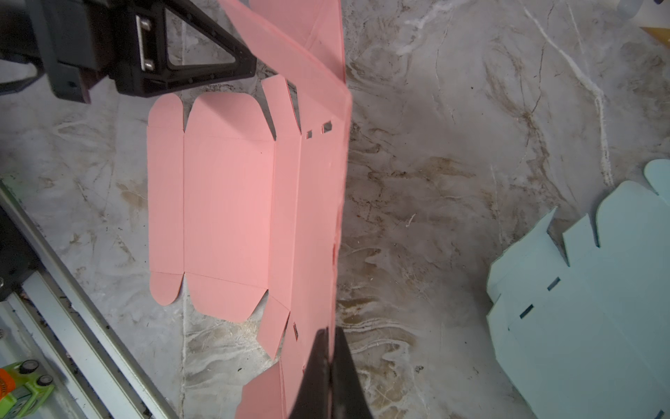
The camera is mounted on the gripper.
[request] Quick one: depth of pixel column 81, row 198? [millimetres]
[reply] 279 millimetres
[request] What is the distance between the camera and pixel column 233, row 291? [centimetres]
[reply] 25.3 centimetres
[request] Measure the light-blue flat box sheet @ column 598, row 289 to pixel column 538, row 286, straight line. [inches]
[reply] 2.6 inches
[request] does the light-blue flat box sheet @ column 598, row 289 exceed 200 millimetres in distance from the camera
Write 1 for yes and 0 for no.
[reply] 1
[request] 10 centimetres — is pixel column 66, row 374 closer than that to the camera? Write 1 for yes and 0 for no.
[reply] 0
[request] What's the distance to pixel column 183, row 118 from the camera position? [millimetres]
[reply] 258 millimetres
